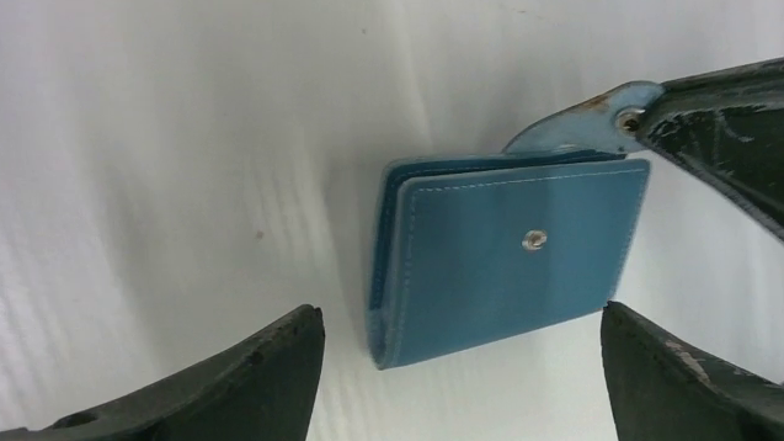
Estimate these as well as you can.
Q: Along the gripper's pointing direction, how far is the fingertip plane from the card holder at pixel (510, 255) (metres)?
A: 0.033
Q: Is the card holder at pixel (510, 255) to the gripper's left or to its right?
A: right
